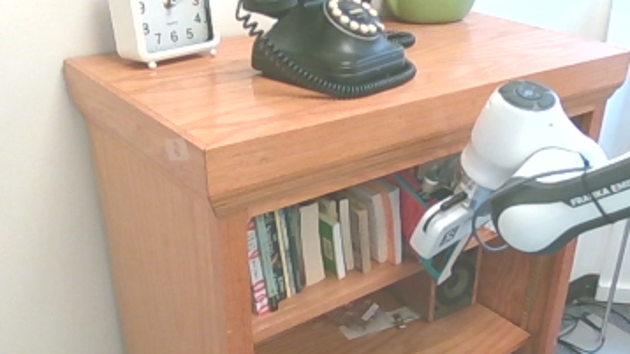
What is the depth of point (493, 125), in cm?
85.2
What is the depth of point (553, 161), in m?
0.82
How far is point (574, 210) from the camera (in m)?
0.76
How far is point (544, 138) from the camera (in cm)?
84.6
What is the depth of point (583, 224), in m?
0.76
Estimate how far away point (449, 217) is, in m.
0.93
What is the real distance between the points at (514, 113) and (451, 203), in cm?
15.3
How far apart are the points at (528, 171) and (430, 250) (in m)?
0.20
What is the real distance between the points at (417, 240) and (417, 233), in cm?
1.1
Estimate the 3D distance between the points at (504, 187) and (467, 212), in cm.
14.3
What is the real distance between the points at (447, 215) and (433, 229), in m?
0.03
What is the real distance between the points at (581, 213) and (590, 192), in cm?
2.8
